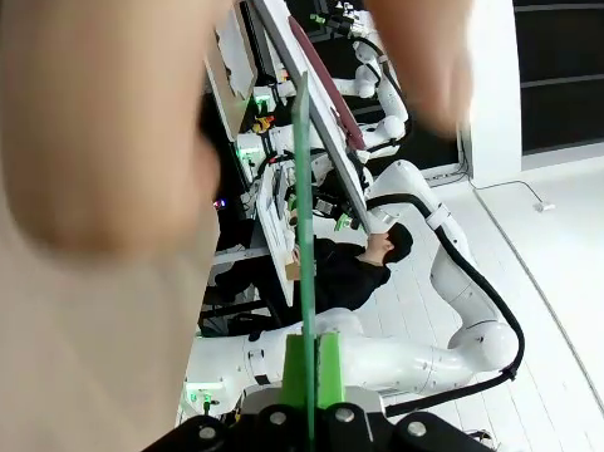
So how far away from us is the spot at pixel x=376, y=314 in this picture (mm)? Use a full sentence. Measured from the camera, the spot at pixel x=376, y=314 is 3924 mm away.
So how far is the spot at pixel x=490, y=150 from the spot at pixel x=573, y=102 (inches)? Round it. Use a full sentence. The distance from the spot at pixel x=490, y=150 to the spot at pixel x=573, y=102 is 50 in.
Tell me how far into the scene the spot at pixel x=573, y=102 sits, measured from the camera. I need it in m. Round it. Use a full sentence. In this image, the depth of the spot at pixel x=573, y=102 is roughly 4.61 m.
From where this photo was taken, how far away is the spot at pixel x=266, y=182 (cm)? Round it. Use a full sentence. In camera coordinates, the spot at pixel x=266, y=182 has a depth of 221 cm.
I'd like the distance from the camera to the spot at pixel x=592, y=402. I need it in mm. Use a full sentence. From where the picture was taken, the spot at pixel x=592, y=402 is about 2424 mm away.
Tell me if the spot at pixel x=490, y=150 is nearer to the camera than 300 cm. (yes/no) no
